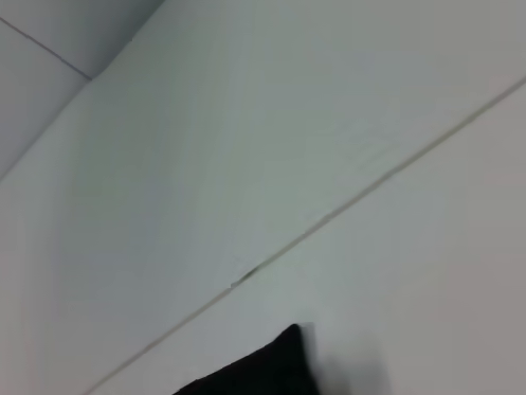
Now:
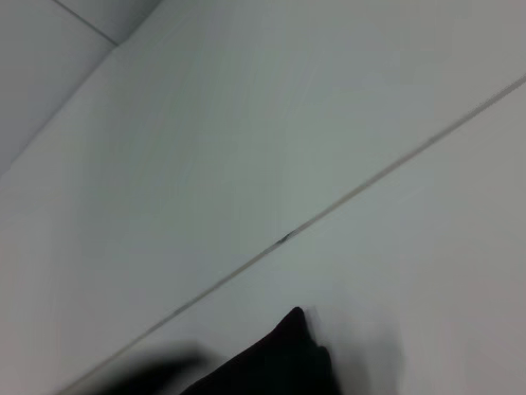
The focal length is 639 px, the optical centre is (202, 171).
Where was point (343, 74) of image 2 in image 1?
[302, 114]
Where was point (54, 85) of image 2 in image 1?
[28, 118]
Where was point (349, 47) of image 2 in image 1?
[307, 87]
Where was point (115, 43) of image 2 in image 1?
[89, 78]
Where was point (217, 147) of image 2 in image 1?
[186, 183]
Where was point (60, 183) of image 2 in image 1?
[35, 217]
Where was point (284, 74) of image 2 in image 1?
[248, 112]
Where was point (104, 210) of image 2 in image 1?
[78, 244]
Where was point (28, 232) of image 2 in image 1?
[3, 266]
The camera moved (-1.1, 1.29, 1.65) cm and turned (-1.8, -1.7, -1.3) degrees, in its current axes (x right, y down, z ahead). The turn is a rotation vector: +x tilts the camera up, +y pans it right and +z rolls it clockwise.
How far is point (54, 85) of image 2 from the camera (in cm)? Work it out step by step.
Match in image 1: (28, 118)
Lens distortion: small
Corrected for the turn = (28, 118) rotated by (1.8, 1.7, 1.3) degrees = (49, 94)
Parallax in y = 94 - 85 = 9 px, too small to triangulate
Depth by eye ~ 101.9 cm
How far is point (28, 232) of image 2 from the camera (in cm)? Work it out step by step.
Match in image 1: (3, 266)
Lens distortion: small
Corrected for the turn = (3, 266) rotated by (1.8, 1.7, 1.3) degrees = (23, 241)
Parallax in y = 241 - 232 = 9 px, too small to triangulate
Depth by eye ~ 87.0 cm
